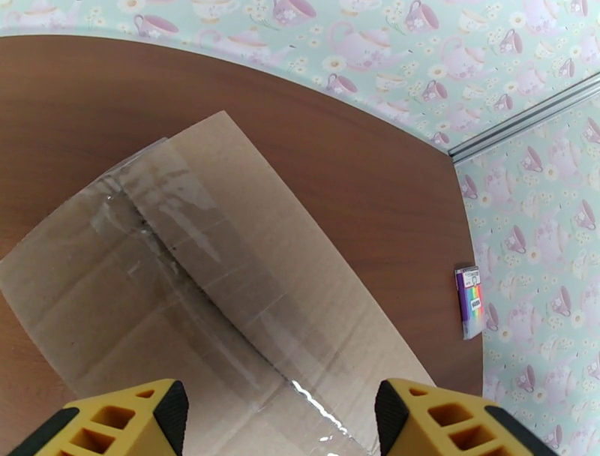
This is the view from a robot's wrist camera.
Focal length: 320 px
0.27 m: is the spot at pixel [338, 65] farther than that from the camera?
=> Yes.
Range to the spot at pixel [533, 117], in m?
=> The spot at pixel [533, 117] lies at roughly 0.498 m from the camera.
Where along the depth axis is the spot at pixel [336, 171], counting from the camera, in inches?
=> The estimated depth of the spot at pixel [336, 171] from the camera is 16.7 in.
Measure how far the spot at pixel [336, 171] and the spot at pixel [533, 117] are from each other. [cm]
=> Measured point to point, the spot at pixel [336, 171] and the spot at pixel [533, 117] are 54.0 cm apart.
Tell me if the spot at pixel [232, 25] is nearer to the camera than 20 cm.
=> No.
